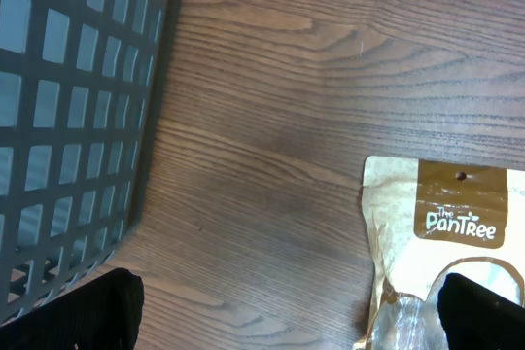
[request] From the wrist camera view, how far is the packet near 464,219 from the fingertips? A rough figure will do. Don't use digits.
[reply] twenty-one centimetres
